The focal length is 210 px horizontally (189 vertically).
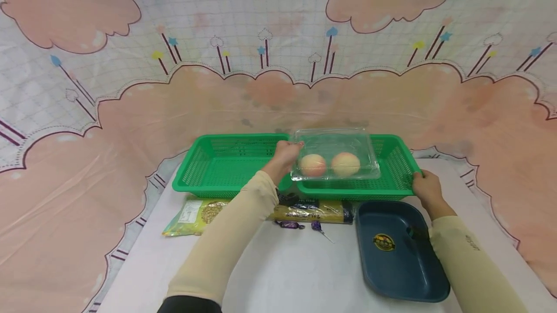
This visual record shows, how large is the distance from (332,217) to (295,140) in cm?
26.1

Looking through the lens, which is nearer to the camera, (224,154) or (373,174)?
(373,174)

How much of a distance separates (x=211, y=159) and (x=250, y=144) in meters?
0.160

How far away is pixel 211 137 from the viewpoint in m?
0.749

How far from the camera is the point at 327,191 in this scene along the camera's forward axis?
25.13 inches

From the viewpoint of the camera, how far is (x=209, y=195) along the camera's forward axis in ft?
2.136

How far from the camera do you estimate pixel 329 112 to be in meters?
0.662

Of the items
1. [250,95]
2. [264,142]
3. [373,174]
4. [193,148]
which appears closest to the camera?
[373,174]

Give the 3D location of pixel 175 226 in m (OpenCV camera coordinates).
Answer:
(-0.303, 0.215, 0.580)

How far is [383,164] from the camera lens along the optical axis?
0.746 m

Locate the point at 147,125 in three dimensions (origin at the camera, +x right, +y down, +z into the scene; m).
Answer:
(-0.402, -0.101, 0.614)

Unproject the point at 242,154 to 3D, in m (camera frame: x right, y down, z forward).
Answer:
(-0.162, -0.011, 0.804)

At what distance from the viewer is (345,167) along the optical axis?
0.539m

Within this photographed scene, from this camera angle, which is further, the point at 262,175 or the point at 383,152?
the point at 383,152

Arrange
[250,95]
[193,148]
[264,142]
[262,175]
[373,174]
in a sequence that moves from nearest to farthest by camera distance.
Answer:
1. [262,175]
2. [373,174]
3. [250,95]
4. [193,148]
5. [264,142]

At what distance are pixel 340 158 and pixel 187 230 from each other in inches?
18.53

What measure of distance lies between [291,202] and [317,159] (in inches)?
6.46

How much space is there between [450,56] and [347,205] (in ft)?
1.574

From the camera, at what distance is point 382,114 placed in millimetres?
652

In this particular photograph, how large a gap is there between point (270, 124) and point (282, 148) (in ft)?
0.763

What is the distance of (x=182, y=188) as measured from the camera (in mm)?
600

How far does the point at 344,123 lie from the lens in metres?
0.695
